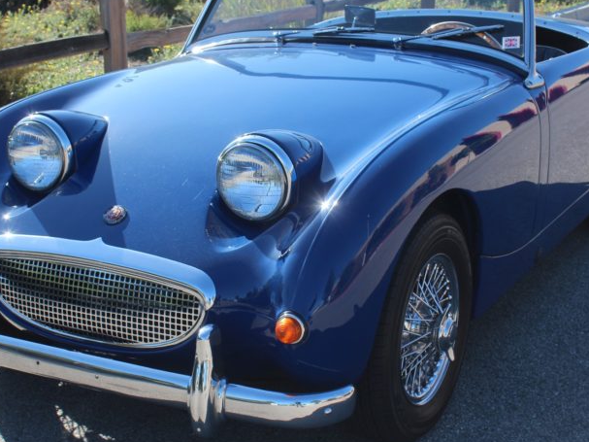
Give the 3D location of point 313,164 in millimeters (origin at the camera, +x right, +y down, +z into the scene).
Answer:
(54, -157, 2665)

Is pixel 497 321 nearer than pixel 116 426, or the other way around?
pixel 116 426

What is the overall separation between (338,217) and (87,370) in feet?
2.58

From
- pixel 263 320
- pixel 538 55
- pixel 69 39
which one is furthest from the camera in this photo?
pixel 69 39

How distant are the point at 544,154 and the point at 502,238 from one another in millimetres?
464

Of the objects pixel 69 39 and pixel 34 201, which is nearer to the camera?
pixel 34 201

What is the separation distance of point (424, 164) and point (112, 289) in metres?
0.97

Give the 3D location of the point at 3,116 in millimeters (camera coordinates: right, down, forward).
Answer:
(-1038, -374, 3386)

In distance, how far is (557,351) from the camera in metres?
3.60

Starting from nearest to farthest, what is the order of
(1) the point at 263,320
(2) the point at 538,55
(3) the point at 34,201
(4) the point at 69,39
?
(1) the point at 263,320, (3) the point at 34,201, (2) the point at 538,55, (4) the point at 69,39

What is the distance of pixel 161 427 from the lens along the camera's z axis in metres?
3.08

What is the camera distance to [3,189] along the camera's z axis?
3.03 metres

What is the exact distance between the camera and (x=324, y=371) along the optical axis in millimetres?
2523

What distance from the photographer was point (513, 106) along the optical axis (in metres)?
3.38

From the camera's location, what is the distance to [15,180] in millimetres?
3055

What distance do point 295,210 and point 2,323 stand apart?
3.41 ft

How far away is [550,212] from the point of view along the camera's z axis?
3.79 metres

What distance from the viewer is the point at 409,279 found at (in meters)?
2.72

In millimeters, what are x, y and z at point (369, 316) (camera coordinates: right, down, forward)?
(202, 257, 2587)

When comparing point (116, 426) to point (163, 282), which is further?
point (116, 426)

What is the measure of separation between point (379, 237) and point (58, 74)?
5698 millimetres

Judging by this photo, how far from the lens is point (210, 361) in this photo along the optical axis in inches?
96.0

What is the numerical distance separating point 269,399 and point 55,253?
74 cm
